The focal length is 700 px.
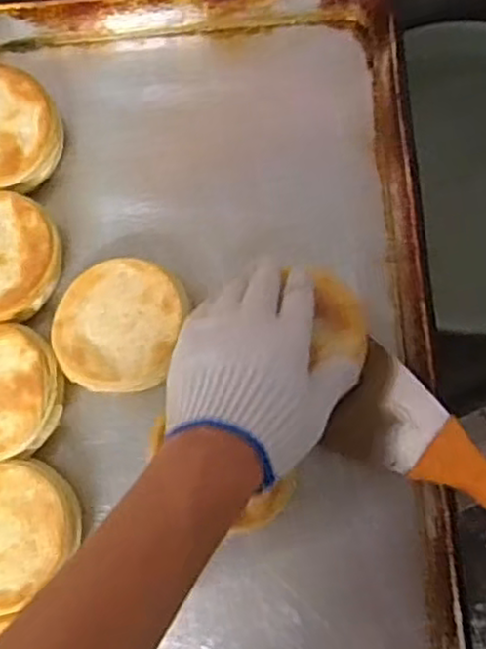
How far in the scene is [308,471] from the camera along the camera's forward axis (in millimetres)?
553

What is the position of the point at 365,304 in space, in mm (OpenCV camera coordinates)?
(99, -17, 574)

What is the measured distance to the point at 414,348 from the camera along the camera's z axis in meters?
0.546

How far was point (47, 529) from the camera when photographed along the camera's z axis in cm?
51.3

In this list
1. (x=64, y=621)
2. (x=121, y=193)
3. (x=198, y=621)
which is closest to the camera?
(x=64, y=621)

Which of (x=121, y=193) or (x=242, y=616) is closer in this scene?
(x=242, y=616)

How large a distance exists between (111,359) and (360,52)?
0.342 metres

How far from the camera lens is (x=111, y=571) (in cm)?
33.8

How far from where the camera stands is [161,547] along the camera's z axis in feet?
1.160

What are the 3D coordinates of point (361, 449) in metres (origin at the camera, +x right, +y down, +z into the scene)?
(0.092, 0.098, 0.552)

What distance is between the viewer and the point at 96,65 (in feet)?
2.046

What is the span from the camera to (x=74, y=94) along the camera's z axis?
0.612 metres

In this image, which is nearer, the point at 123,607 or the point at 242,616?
the point at 123,607

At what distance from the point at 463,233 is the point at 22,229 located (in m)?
0.588

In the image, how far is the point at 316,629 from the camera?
0.534 meters

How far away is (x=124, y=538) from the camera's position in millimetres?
351

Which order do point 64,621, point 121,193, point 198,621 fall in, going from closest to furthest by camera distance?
point 64,621, point 198,621, point 121,193

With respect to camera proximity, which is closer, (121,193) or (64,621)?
(64,621)

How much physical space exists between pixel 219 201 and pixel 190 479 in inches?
11.21

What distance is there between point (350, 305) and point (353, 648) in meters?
0.257

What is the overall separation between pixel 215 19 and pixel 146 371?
32.2cm

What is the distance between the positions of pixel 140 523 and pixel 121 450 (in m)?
0.212

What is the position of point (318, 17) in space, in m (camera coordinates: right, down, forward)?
(0.066, -0.271, 0.612)
